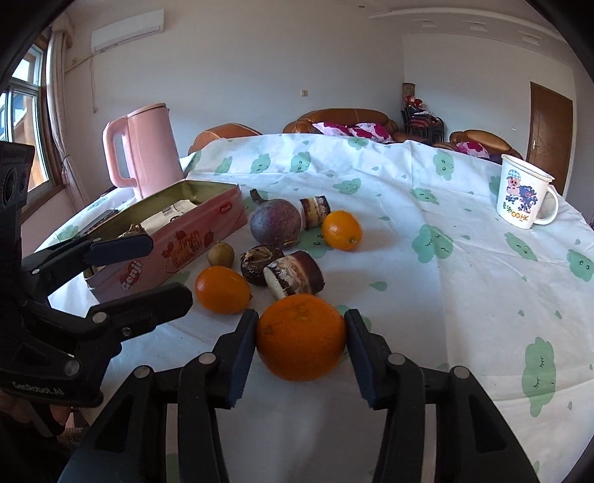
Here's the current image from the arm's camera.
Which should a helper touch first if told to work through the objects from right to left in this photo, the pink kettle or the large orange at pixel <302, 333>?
the large orange
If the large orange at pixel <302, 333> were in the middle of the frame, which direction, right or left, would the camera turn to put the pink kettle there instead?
left
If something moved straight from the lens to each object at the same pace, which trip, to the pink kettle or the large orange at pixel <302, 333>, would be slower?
the pink kettle
